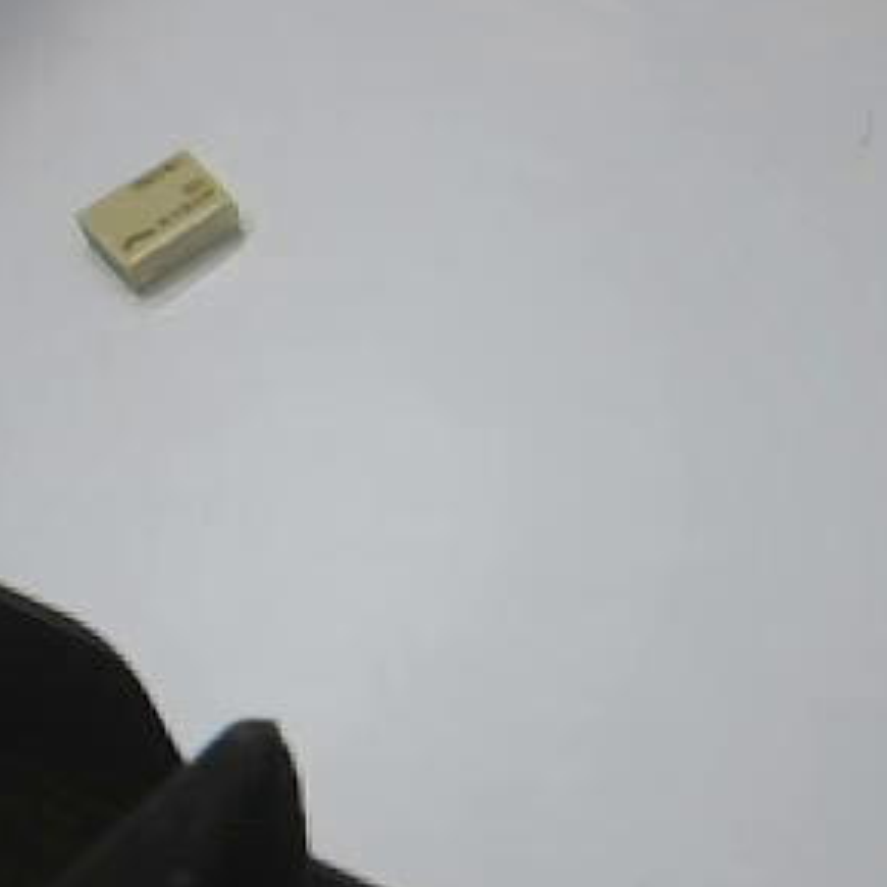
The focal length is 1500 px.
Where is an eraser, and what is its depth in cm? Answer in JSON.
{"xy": [172, 215], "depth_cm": 36.5}
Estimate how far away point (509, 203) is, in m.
0.39
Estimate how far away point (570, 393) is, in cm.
36.6
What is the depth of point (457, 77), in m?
0.40
